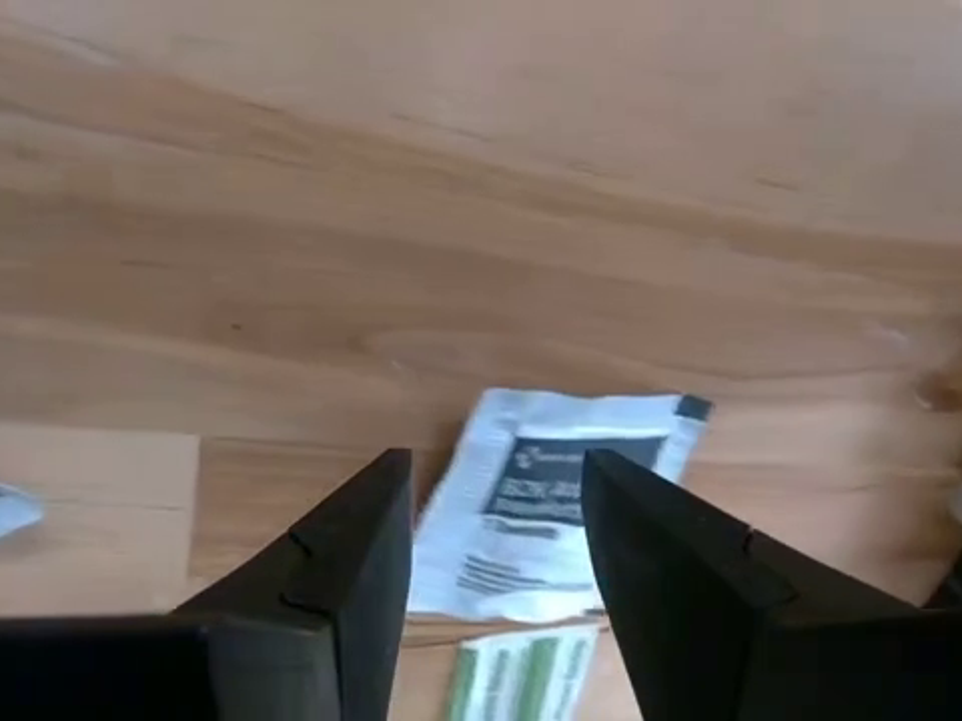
What is the forward (approach-axis) distance from the jaw tips to the small packet located at column 502, row 567?
Answer: 1.2 cm
Measure the gap from the fingertips to the green-and-white strip.
1) 6.7 cm
2) 4.3 cm
3) 10.5 cm
Answer: 1
In camera terms, does the TCP go up or down to point at the small packet located at column 502, row 567?
1) down
2) up
Answer: 1
